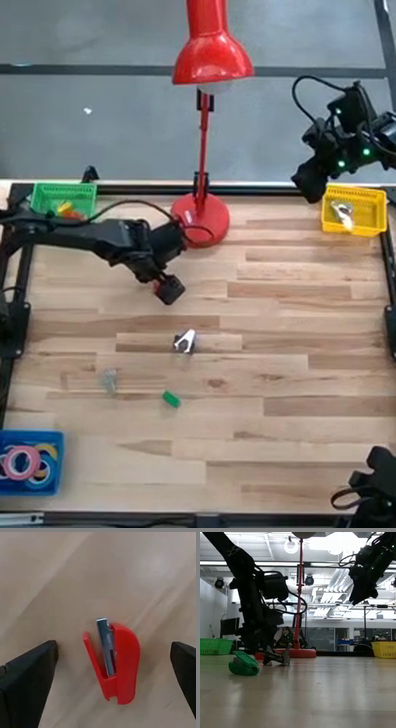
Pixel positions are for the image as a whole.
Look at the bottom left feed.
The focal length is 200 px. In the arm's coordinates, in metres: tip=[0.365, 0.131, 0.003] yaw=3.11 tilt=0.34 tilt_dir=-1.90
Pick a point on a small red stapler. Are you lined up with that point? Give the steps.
Small red stapler: at (113, 660)
Where the gripper would land: (114, 654)
Error right in the picture ≈ -0.004 m
Error up in the picture ≈ 0.001 m
Picture right, in the arm's axes = (cos(yaw), sin(yaw)) = (cos(3.11), sin(3.11)) = (-1.000, 0.032)
Picture up, in the arm's axes = (-sin(yaw), cos(yaw)) = (-0.032, -1.000)
Move = error right × picture right + error up × picture up = -0.004 × (-1.000, 0.032) + 0.001 × (-0.032, -1.000) = (0.004, -0.001) m
New position = tip + move = (0.365, 0.131) + (0.004, -0.001) = (0.369, 0.130) m
Distance to move = √(0.004² + (-0.001)²) = 0.004 m
Lined up (within 0.02 m)? 0.004 < 0.02, so yes
